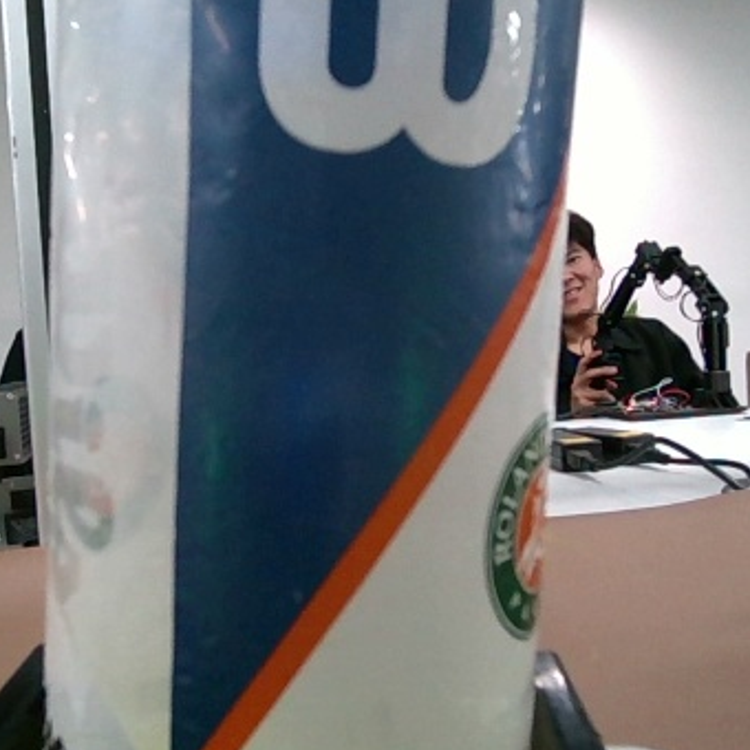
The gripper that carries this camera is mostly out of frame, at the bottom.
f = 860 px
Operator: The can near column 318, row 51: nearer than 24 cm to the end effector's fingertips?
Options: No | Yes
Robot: Yes
